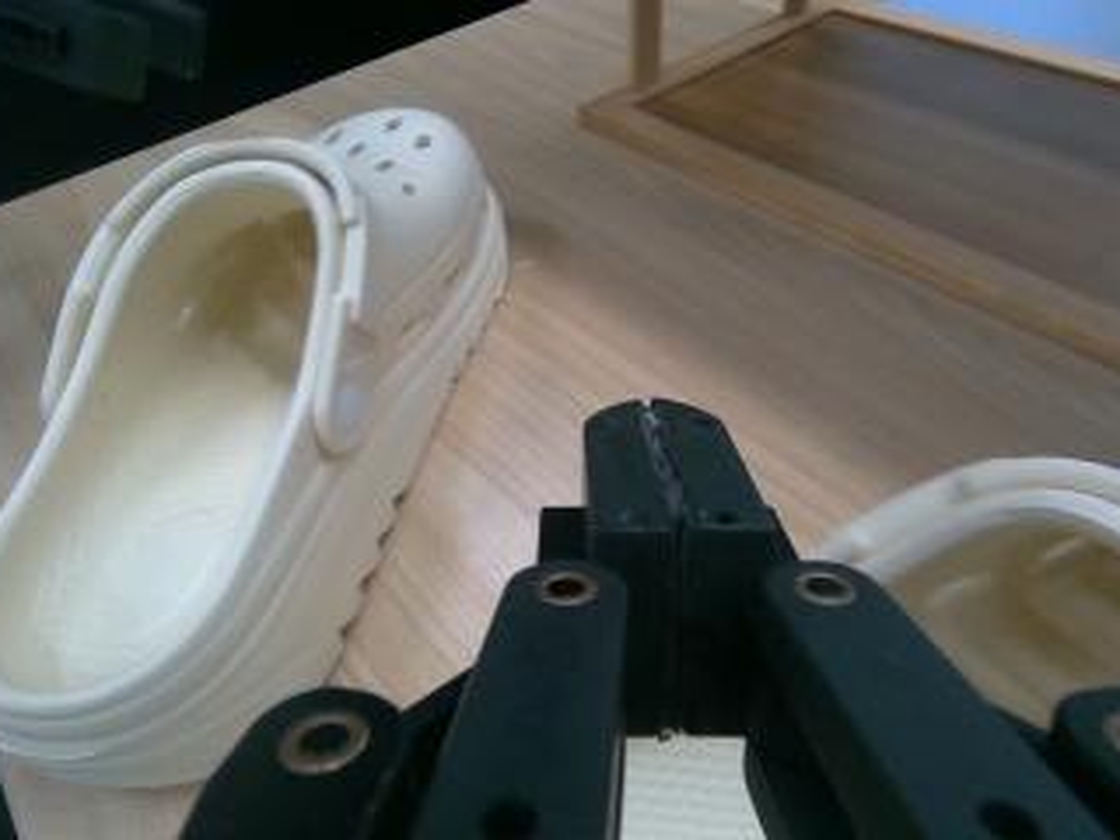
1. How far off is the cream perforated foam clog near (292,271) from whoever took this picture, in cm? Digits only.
28.7
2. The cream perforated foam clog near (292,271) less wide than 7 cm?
no
